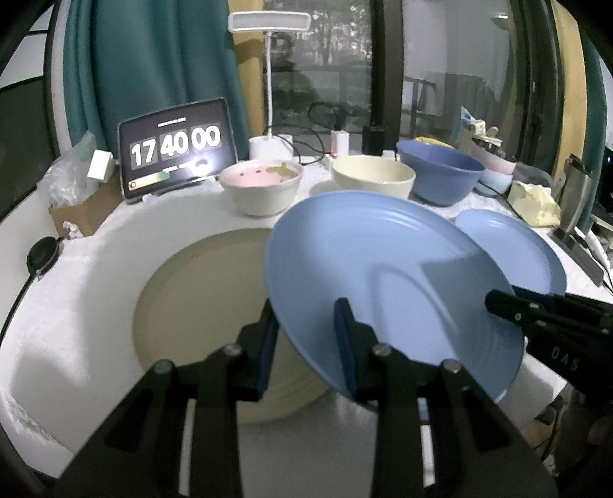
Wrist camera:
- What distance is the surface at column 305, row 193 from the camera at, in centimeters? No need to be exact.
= 38
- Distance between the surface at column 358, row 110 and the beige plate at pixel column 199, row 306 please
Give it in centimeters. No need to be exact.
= 67
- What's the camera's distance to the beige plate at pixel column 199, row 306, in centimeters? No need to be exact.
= 19
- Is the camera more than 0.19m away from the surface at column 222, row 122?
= yes
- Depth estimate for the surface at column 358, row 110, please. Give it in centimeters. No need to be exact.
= 60
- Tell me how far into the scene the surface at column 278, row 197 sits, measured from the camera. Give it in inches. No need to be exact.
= 11
